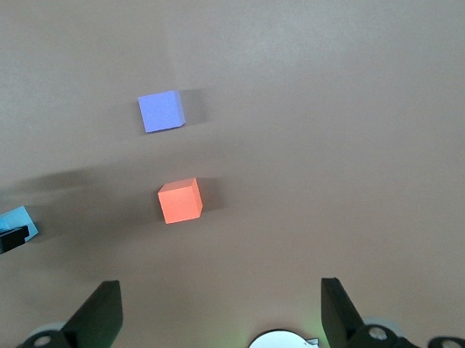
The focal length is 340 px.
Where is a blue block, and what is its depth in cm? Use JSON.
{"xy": [160, 107], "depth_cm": 56.1}
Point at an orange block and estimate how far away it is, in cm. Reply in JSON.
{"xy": [180, 197], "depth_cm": 59.8}
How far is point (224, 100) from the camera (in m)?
0.617
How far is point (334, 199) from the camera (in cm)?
66.6
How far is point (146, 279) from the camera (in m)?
0.700
